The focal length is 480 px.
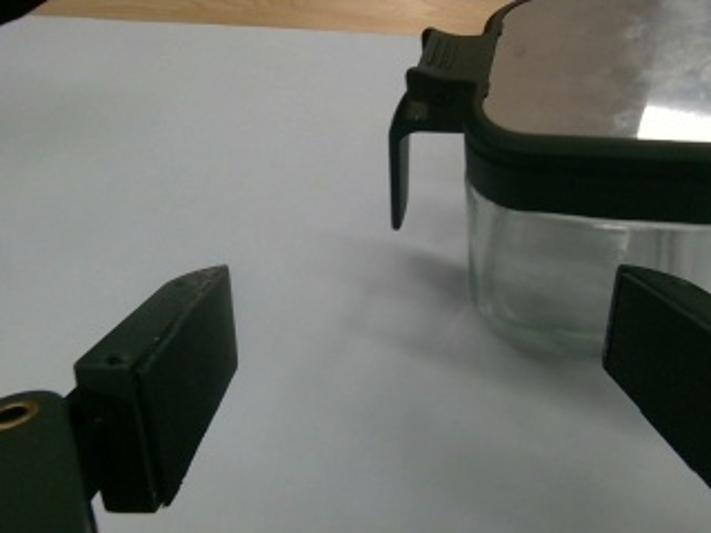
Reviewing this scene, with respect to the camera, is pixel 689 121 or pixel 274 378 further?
pixel 274 378

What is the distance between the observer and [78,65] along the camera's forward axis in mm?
397

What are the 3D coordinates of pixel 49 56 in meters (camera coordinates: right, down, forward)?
(-0.256, -0.177, 0.418)

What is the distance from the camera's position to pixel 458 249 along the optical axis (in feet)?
0.673

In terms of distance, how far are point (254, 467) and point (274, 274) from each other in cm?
8.3

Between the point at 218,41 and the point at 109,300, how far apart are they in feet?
0.782

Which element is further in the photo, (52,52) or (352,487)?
(52,52)

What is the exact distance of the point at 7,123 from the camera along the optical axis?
359mm

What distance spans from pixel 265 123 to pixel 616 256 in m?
0.223

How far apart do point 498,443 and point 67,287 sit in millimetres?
211

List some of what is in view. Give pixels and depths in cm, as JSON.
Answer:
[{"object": "jar", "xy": [592, 200], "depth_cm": 11.3}, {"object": "dark lid", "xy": [632, 76], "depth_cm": 11.7}]

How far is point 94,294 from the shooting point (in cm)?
23.5

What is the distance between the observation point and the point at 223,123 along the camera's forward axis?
11.91 inches

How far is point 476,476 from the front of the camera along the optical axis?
0.150m

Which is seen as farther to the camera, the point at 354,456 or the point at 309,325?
the point at 309,325

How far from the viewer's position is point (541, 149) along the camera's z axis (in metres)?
0.109

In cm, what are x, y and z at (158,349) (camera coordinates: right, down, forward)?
(-2.8, 1.2, 7.0)

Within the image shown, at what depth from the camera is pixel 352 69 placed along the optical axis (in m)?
0.312
